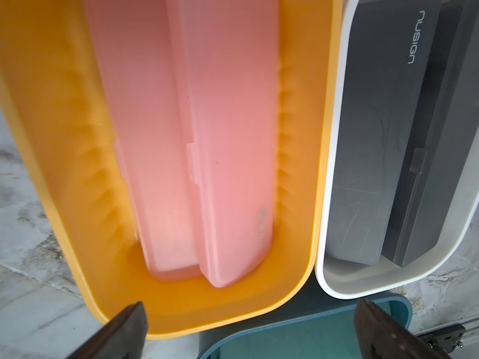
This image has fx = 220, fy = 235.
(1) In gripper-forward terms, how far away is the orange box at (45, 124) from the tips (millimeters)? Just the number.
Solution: 57
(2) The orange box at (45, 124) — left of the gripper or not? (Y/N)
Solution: Y
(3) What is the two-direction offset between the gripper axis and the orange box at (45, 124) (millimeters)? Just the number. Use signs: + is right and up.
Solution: -111, 65
